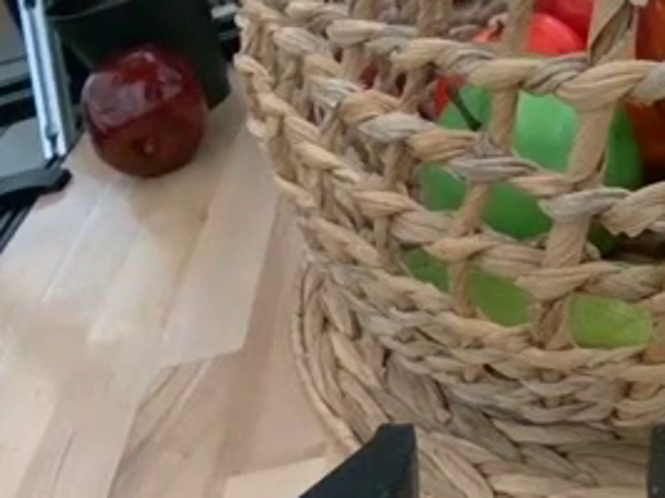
Q1. Which is the more faraway one, the point at <429, 148> or the point at <115, 232>?
A1. The point at <115, 232>

Q2. What's the distance from my viewpoint to the point at <656, 282>? Roughly is fine.
A2. About 16 centimetres

Q3. What's the depth of the point at <471, 469> in this frame? Roughly is fine.
A3. About 27 centimetres

Q4. From the camera, how far is the point at <222, 85>? Roughly is fine.
A4. About 69 centimetres

Q5. the depth at the point at <212, 424>? Roughly is fine.
A5. About 36 centimetres

Q6. Along the viewing direction, how far away is the point at <70, 207>? Roughly is fine.
A6. About 61 centimetres

